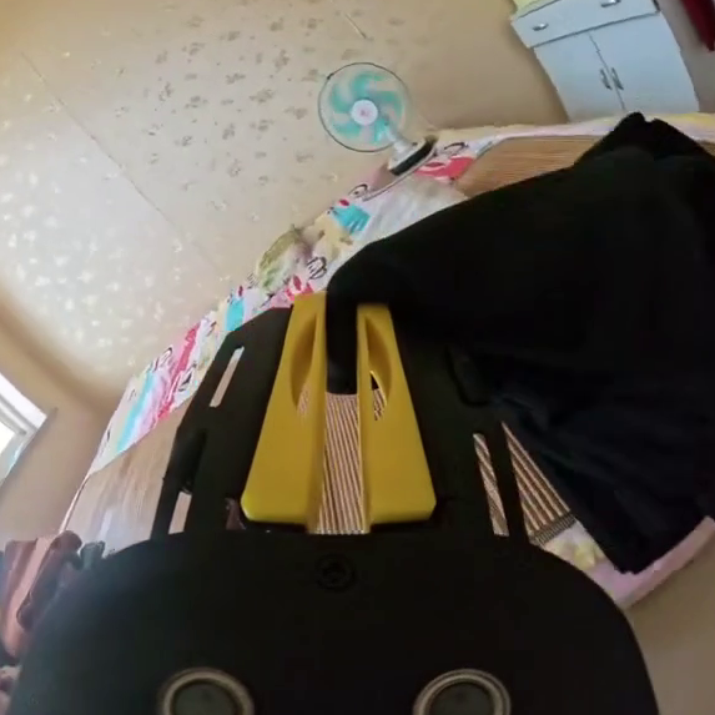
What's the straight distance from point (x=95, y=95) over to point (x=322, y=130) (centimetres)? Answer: 116.6 cm
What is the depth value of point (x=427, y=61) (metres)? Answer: 1.336 m
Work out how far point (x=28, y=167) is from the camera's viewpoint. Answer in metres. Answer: 1.130 m
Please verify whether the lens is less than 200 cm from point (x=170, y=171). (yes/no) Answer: Yes
